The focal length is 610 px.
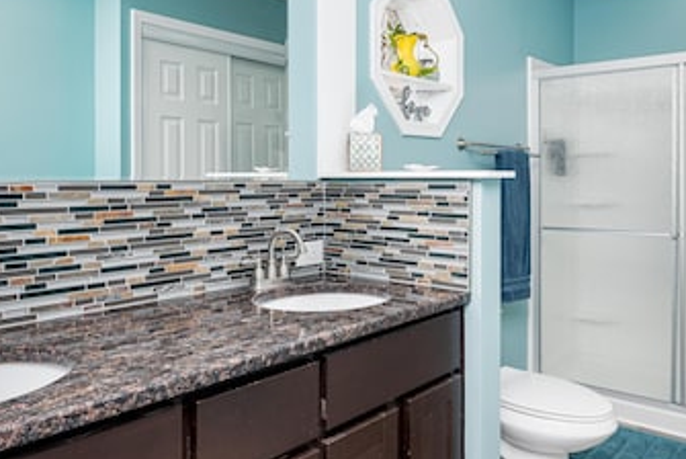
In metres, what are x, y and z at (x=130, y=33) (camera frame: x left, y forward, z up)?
(0.53, 1.49, 0.49)

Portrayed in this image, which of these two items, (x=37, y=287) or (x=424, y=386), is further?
(x=424, y=386)

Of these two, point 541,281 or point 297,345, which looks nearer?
point 297,345

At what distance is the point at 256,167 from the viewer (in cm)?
187

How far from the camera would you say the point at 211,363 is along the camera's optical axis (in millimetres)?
1107

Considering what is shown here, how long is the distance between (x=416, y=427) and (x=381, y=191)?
72 centimetres

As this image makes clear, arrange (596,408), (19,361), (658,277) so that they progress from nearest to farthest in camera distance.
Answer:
(19,361) → (596,408) → (658,277)

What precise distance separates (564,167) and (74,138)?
2577mm

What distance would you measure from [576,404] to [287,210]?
1.19 meters

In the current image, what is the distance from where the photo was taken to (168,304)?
165 centimetres

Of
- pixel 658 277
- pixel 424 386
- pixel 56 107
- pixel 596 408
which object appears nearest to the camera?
pixel 56 107

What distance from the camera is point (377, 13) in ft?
7.19

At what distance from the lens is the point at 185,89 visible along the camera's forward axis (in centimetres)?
166

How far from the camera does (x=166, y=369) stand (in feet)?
3.49

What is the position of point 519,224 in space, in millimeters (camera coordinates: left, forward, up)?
(-815, 2808, 30)

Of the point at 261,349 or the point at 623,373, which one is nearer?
the point at 261,349

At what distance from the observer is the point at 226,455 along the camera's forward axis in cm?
113

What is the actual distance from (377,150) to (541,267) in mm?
1677

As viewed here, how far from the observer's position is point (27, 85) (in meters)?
1.34

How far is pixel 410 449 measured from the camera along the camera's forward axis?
1.59 meters

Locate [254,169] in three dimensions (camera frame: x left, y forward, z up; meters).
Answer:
(0.27, 1.87, 0.19)

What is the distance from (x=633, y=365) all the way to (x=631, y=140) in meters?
1.14

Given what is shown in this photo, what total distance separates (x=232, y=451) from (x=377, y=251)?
3.14 feet
